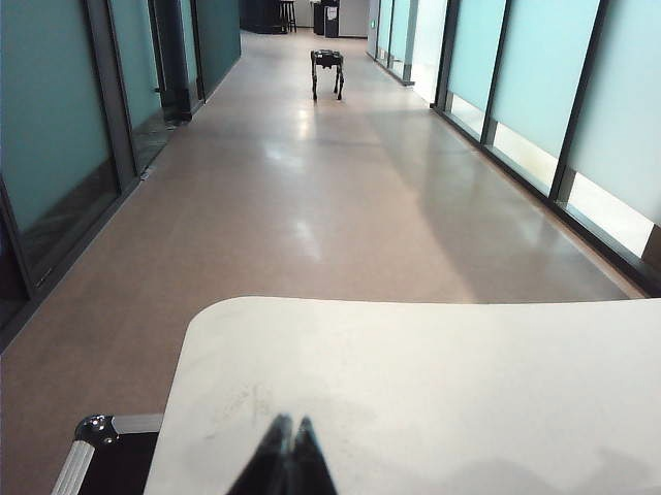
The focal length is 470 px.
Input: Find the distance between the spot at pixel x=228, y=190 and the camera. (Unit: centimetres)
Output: 285.7 cm from the camera.
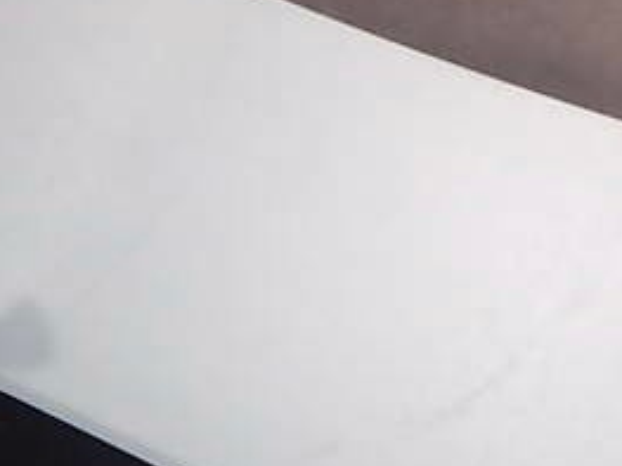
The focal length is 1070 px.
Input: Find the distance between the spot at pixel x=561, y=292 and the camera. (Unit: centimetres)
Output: 35.2 cm from the camera.
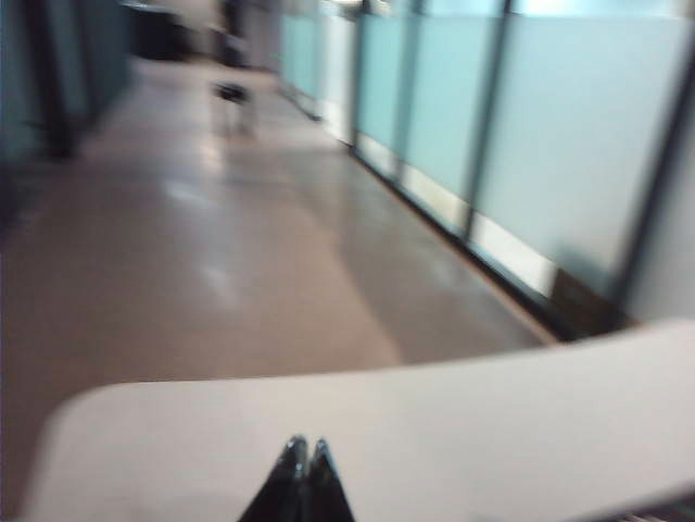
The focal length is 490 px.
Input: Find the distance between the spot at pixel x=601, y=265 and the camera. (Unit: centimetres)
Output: 192.5 cm from the camera.
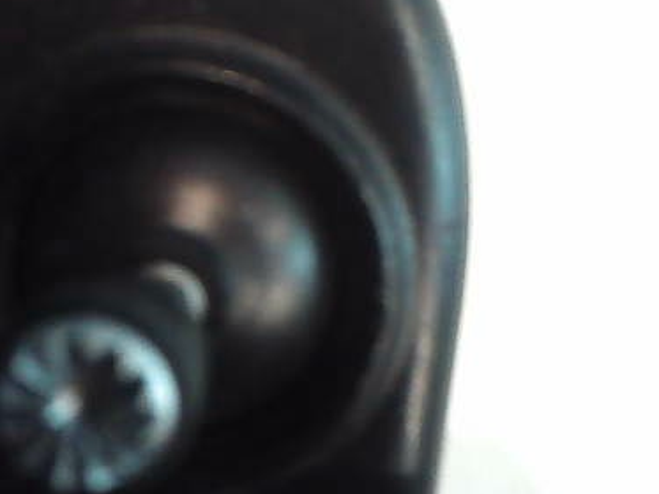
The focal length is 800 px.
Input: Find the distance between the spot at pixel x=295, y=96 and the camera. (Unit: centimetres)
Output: 5.2 cm from the camera.
